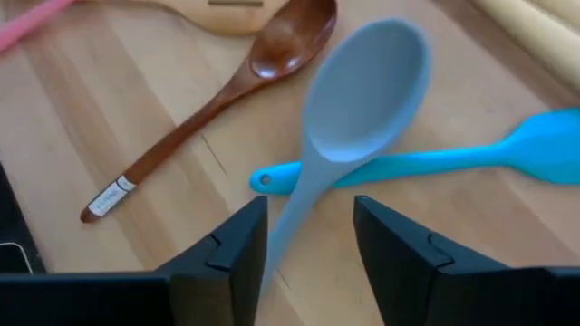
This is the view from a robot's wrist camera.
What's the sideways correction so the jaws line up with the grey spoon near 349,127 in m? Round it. 0.02 m right
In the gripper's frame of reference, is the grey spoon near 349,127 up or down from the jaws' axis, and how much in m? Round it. 0.02 m up
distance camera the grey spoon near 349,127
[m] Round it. 0.16 m
